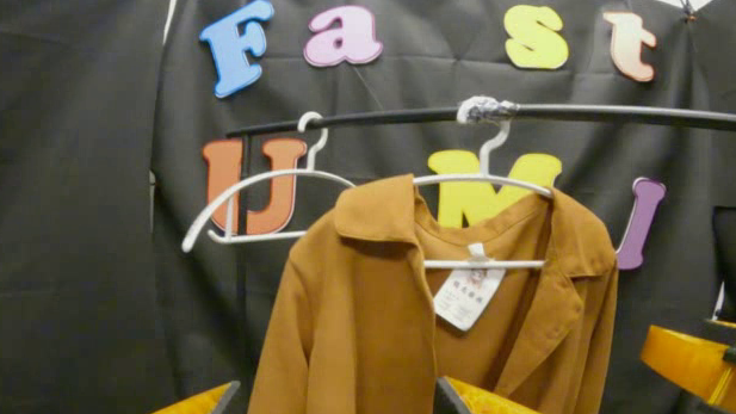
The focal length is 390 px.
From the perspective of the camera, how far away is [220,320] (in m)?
0.981

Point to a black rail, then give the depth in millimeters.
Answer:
(656, 117), 250 millimeters

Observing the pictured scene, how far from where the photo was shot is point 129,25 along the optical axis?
2.821 ft

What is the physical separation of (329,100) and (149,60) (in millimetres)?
592

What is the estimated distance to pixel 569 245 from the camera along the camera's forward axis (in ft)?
1.097

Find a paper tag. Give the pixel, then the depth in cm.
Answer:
[465,296], 34.6 cm

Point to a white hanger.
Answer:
[484, 177]

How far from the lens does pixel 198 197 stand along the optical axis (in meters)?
0.971

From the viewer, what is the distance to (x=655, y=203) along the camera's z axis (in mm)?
737

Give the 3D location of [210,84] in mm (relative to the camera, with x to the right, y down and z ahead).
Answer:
(-452, -412, 984)

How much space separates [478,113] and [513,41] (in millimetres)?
648

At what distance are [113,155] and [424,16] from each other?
0.933 meters

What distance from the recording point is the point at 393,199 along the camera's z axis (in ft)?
1.059

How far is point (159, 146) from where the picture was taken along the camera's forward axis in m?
0.960

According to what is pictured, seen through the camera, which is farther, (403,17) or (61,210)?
(403,17)

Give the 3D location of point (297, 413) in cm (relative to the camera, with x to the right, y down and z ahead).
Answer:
(-6.6, 22.9, 31.5)

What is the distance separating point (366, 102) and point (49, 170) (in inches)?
33.02

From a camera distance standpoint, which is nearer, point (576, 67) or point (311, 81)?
point (576, 67)

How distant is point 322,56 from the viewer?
3.093 ft
